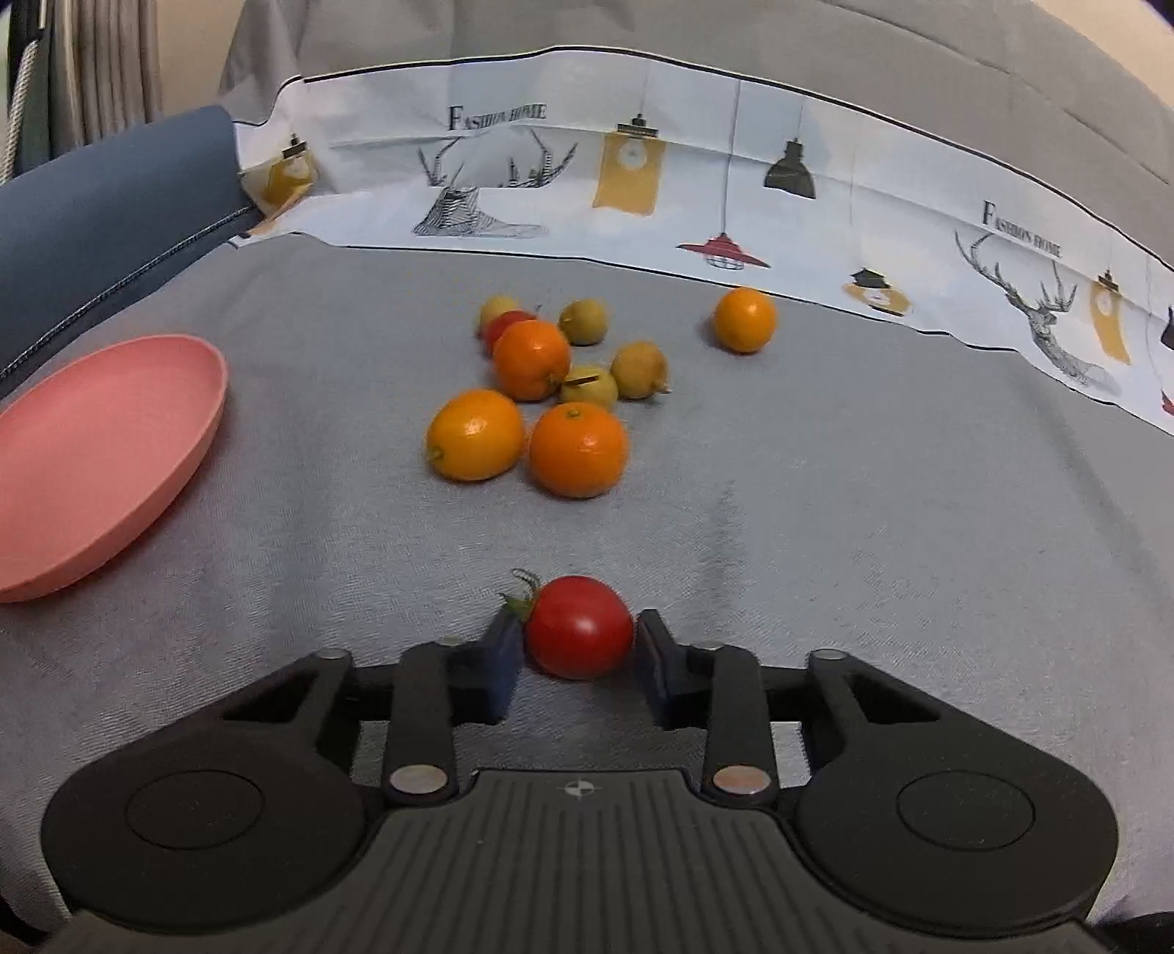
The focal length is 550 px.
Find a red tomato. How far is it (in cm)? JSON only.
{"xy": [577, 621], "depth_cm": 13.1}
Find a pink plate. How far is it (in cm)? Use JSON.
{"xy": [111, 435], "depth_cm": 21.2}
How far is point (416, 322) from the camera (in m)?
0.32
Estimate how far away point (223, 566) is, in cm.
17.3
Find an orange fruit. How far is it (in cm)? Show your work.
Location: (577, 442)
Opposite edges: (530, 445), (627, 454)
Apparent span = √((627 − 530)² + (454 − 445)²) = 97 px
Physical span ≈ 3.7 cm
Depth = focal length × physical span ÷ apparent span = 550 × 3.7 ÷ 97 = 21.0 cm
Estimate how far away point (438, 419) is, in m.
0.21
